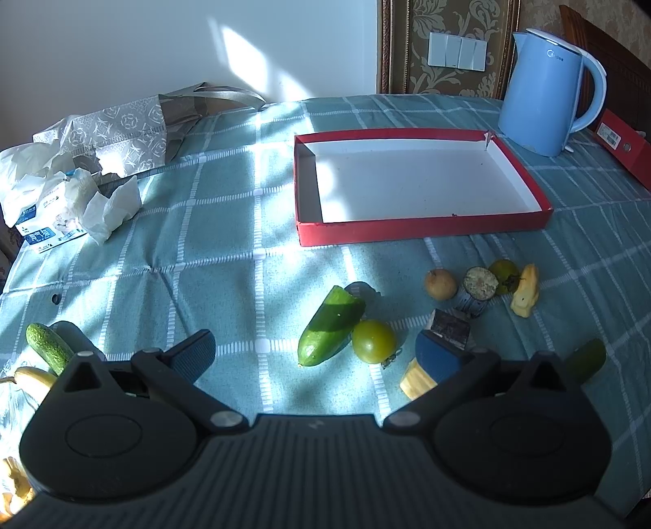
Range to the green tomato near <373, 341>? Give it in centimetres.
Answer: 21.8 centimetres
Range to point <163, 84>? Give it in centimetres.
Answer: 61.0 centimetres
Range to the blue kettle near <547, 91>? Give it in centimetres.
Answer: 35.0 centimetres
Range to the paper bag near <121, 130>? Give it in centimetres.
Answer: 38.7 centimetres
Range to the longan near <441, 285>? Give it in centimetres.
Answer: 25.0 centimetres
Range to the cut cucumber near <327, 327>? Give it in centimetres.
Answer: 22.5 centimetres
